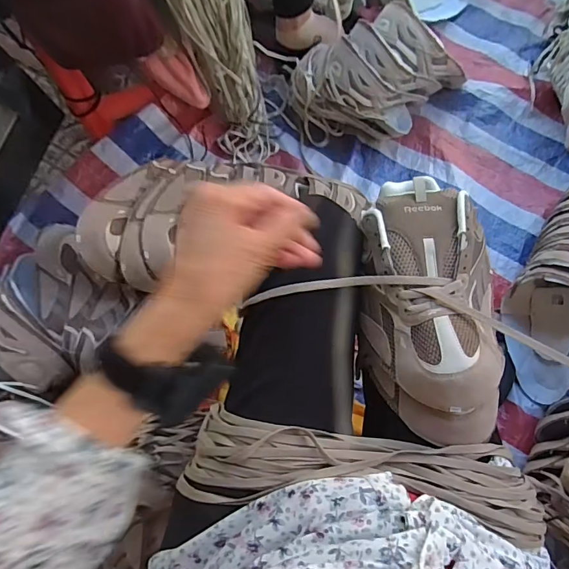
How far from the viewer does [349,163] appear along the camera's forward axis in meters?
1.00

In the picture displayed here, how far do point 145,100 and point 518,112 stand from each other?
0.82 m

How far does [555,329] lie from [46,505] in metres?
0.81

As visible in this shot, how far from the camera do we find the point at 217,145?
1068 mm

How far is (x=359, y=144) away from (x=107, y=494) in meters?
0.90

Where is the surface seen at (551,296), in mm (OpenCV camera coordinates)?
(523, 24, 751)

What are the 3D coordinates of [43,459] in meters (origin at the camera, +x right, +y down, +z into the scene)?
(-0.138, 0.107, 0.270)

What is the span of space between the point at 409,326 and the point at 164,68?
81.0cm

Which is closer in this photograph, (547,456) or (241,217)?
(241,217)

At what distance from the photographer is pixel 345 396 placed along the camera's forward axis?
0.47m

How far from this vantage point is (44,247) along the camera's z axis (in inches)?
33.14

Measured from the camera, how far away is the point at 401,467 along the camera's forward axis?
0.36 meters

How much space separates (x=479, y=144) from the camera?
98.2cm

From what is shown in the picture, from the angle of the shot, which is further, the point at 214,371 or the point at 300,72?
the point at 300,72

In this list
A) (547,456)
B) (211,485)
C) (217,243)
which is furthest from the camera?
(547,456)

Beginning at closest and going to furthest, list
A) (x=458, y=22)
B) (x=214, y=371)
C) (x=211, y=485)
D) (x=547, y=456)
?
(x=214, y=371), (x=211, y=485), (x=547, y=456), (x=458, y=22)

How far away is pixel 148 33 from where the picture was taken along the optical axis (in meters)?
0.84

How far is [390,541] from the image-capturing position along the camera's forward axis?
0.26 meters

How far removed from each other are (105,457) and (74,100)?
93.5 cm

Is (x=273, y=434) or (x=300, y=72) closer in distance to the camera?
(x=273, y=434)

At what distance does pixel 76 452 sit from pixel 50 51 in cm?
87.8

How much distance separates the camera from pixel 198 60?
37.83 inches

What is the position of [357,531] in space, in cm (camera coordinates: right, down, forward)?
(5.6, 19.1, 29.8)
